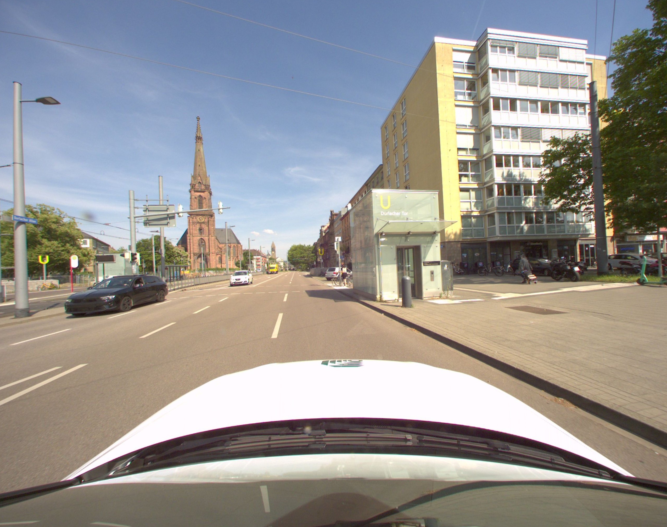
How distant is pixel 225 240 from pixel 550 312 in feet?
132

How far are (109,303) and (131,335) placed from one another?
5.42 m

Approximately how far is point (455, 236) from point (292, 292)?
17266 millimetres

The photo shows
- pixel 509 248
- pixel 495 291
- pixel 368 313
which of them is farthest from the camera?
pixel 509 248

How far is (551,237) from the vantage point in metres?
24.4

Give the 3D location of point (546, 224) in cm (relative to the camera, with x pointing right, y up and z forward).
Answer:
(2062, 369, 2411)

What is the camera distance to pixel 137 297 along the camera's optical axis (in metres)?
11.2

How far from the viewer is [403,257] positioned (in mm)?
10224

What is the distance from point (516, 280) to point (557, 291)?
567 centimetres

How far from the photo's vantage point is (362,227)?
1093 cm

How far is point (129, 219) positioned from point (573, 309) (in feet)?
74.5

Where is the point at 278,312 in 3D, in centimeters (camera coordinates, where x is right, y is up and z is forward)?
(-182, -161, 844)

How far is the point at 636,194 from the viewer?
39.4 feet

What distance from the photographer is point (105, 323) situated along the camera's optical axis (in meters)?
8.11

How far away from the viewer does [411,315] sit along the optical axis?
6.83 meters

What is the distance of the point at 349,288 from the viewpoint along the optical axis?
16.1 m

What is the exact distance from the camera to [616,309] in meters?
6.50

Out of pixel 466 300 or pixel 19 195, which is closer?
pixel 466 300

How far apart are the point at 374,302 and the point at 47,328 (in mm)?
10254

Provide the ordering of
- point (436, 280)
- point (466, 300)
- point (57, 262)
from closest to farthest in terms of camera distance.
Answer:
point (466, 300), point (436, 280), point (57, 262)

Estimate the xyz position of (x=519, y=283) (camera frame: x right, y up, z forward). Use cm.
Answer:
(965, -105, 1292)

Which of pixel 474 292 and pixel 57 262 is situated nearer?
pixel 474 292
